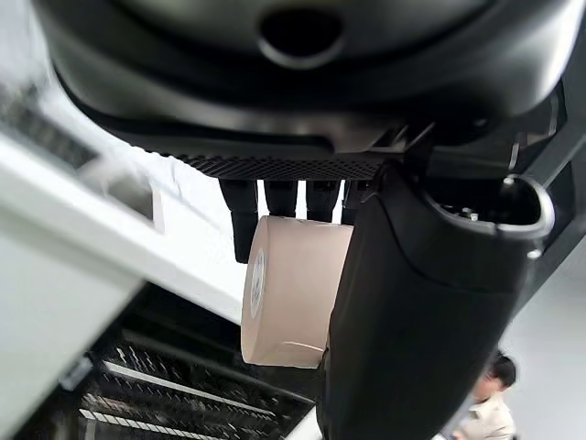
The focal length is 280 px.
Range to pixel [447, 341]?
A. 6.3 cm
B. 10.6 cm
A. 6.3 cm
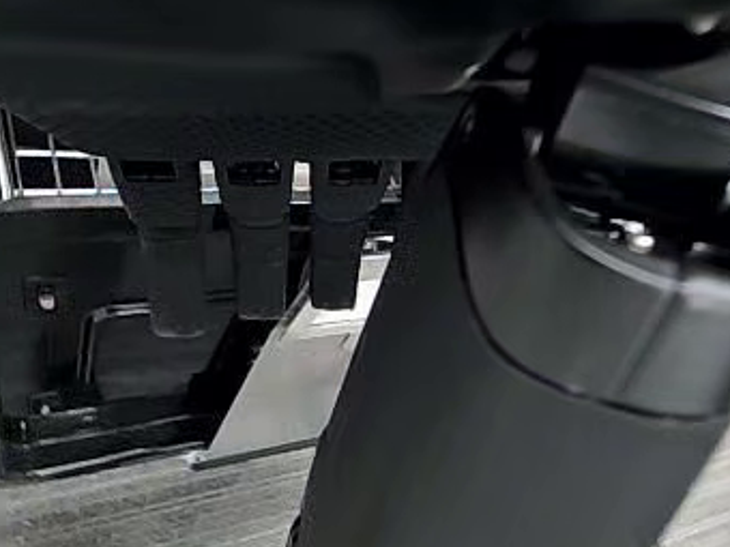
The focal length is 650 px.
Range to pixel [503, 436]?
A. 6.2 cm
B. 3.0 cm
A. 6.2 cm
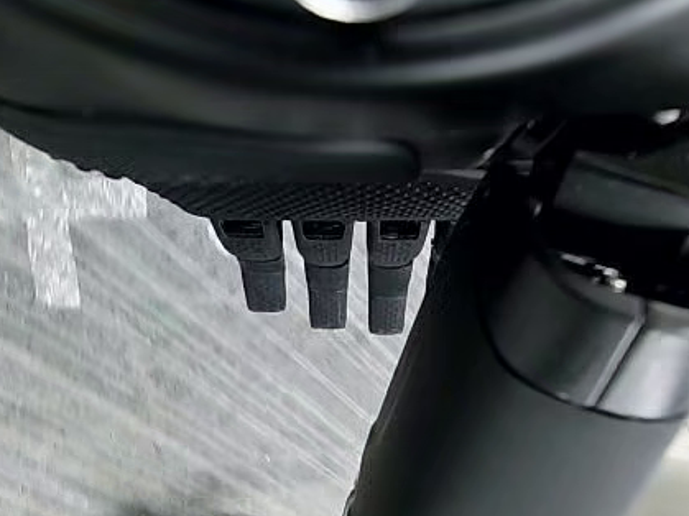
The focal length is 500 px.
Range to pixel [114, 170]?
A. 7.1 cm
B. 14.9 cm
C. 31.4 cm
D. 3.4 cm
A. 7.1 cm
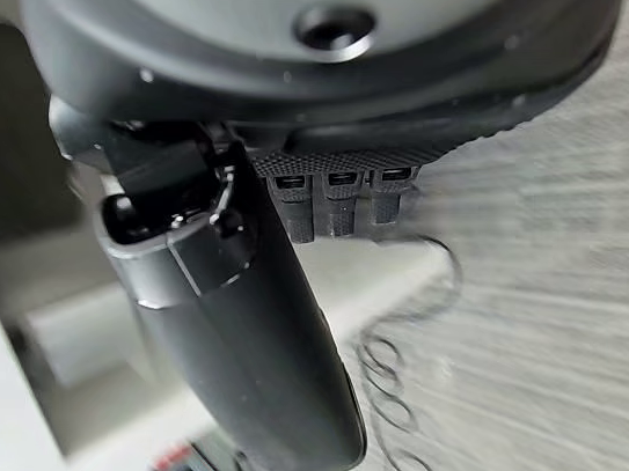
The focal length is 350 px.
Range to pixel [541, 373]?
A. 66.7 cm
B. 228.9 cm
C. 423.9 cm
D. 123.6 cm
A. 66.7 cm
